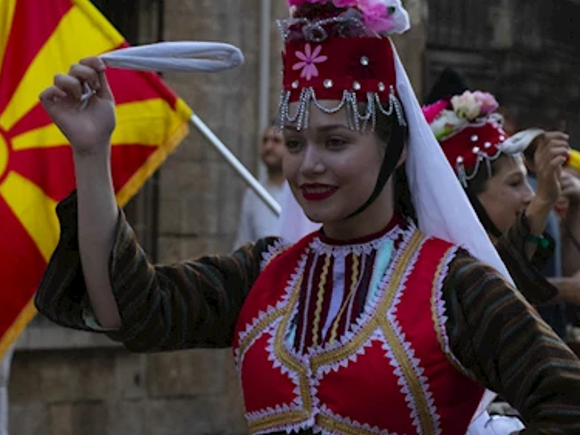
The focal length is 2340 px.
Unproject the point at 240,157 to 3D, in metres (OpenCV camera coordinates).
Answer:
(-0.34, -0.41, 16.14)

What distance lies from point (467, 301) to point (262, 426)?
0.42m

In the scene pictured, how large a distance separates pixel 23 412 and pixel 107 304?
10568 mm

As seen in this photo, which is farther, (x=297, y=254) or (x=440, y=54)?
(x=440, y=54)

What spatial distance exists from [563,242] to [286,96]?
446 cm

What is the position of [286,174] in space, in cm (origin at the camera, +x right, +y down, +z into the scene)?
(-1, -7, 400)

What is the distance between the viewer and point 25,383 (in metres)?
14.4

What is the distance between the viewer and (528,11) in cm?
1870

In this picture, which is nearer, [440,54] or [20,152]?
[20,152]

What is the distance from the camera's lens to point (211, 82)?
1568 cm

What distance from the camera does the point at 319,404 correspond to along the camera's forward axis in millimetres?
3856

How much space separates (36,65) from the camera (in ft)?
30.3

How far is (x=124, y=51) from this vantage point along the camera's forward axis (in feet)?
12.8

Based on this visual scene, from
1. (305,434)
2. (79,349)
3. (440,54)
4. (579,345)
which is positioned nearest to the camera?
(305,434)

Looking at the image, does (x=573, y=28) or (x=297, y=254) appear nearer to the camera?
(x=297, y=254)

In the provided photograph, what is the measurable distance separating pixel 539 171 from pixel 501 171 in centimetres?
56

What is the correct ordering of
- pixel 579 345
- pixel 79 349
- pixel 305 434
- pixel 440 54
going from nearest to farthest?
1. pixel 305 434
2. pixel 579 345
3. pixel 79 349
4. pixel 440 54

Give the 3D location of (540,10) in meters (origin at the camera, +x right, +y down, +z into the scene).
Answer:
(2.01, -1.67, 18.83)

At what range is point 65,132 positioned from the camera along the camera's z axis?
3.90 metres

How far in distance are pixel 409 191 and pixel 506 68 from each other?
14376 millimetres

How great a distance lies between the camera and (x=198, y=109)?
51.1 feet

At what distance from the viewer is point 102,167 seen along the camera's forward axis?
12.9 ft

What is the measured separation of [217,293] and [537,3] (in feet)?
49.2
